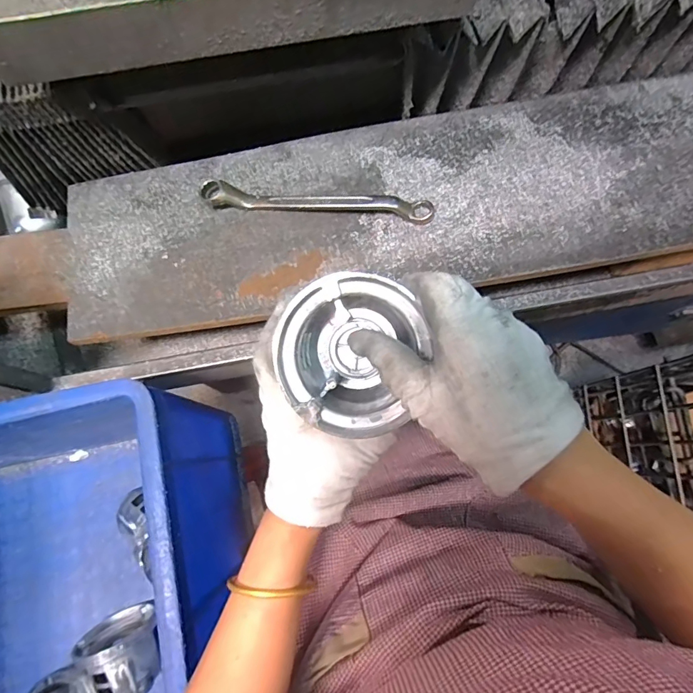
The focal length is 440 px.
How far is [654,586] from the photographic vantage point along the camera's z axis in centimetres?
23.3

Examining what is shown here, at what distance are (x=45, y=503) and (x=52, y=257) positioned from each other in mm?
385

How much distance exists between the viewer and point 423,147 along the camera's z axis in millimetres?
433

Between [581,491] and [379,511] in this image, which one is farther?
[379,511]

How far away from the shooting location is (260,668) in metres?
0.267

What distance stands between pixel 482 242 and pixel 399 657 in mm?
340

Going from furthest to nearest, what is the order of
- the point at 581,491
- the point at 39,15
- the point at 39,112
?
the point at 39,112, the point at 39,15, the point at 581,491

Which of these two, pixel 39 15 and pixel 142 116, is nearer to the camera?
pixel 39 15

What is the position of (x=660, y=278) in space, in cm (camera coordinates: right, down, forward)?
(33.2, -7.2, 46.3)

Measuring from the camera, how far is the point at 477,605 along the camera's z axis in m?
0.311

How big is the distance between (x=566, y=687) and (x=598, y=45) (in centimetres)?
49.7

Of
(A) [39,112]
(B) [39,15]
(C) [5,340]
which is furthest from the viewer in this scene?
(C) [5,340]

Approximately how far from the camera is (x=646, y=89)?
0.443m

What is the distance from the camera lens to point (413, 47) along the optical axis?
0.364 meters

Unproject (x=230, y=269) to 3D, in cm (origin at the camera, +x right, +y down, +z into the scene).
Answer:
(-10.8, -7.2, 40.7)

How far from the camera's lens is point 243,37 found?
0.307 meters

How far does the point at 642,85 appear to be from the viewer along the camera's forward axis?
445mm

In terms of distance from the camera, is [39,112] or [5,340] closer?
[39,112]

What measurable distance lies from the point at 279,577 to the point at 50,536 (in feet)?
1.654

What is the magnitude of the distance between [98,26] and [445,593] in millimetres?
451

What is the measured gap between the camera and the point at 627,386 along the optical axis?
0.788 metres

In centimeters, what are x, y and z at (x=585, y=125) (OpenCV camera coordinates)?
(23.9, -22.1, 43.7)

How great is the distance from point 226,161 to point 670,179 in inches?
16.94
